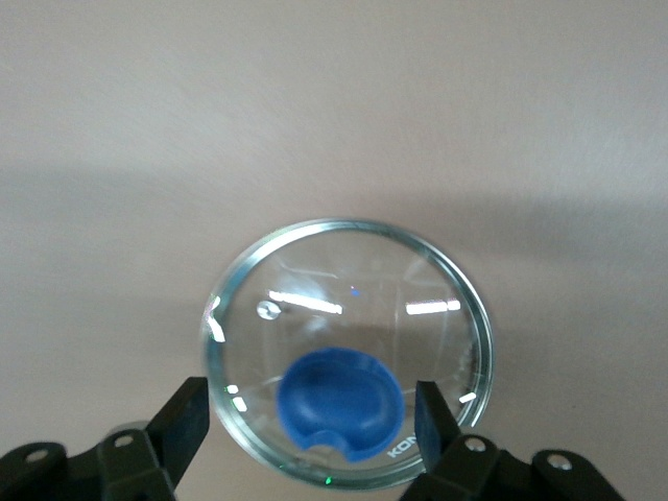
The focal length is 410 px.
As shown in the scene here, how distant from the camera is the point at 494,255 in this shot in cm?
22.9

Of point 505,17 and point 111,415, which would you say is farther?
point 111,415

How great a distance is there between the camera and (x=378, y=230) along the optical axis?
0.230 m

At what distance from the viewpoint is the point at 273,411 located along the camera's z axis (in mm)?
256

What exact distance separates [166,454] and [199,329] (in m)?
0.138

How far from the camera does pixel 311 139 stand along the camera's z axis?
224mm

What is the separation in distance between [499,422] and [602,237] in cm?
12.5

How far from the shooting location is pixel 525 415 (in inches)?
9.64

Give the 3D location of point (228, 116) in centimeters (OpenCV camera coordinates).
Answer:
(-6.1, -7.7, 22.5)

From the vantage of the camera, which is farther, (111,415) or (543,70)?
(111,415)

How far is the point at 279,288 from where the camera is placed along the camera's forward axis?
241 mm

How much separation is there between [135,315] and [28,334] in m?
0.075

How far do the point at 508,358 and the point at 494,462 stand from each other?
0.495ft

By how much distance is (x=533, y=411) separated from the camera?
0.801 feet

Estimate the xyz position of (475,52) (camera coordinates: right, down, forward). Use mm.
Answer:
(72, -106, 210)

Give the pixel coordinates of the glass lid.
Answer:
[350, 314]

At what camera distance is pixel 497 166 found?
21.9 cm

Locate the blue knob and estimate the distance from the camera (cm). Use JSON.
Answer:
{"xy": [341, 401], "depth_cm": 19.0}

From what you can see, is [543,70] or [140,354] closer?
[543,70]
